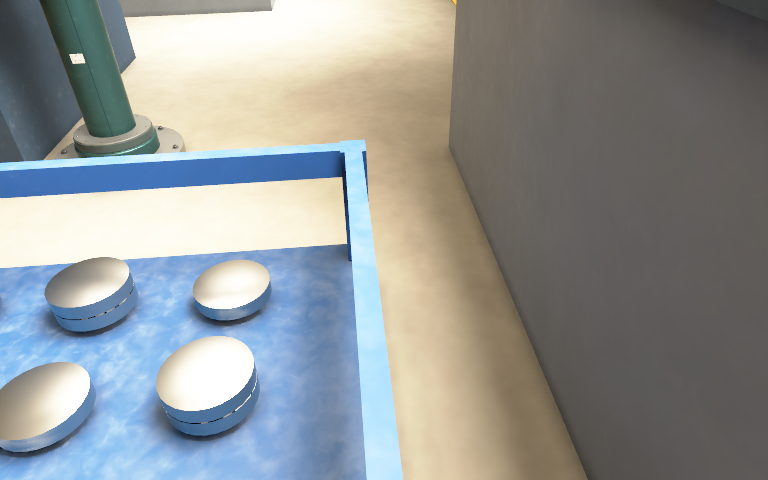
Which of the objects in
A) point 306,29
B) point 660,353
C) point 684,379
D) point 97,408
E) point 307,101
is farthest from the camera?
point 306,29

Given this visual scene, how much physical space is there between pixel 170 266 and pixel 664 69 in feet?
3.991

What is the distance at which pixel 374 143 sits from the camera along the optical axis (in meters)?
2.219

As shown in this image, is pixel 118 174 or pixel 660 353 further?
pixel 118 174

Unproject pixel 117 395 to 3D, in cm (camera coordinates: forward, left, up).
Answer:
(108.8, 54.0, -31.5)

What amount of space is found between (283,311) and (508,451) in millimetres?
585

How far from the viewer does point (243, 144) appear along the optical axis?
223.8 centimetres

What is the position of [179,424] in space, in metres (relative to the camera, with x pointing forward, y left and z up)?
(0.979, 0.373, -0.336)

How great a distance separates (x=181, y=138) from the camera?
2190mm

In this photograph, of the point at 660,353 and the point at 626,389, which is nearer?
the point at 660,353

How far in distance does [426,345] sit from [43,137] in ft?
6.037

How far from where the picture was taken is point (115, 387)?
1104 mm

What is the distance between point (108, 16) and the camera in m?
2.875

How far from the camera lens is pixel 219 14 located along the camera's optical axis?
4.048 metres

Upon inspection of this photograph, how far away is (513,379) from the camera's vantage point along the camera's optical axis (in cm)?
122.4

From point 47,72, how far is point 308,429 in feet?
6.716

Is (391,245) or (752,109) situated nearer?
(752,109)

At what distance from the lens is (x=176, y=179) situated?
4.104ft

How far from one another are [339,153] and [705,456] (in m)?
0.902

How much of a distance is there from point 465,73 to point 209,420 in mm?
1345

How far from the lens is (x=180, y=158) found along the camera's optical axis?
123.0cm

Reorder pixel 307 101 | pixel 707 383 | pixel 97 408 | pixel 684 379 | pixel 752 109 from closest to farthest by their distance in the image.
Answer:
1. pixel 752 109
2. pixel 707 383
3. pixel 684 379
4. pixel 97 408
5. pixel 307 101

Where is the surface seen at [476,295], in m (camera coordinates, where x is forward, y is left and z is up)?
(1.455, -0.251, -0.150)
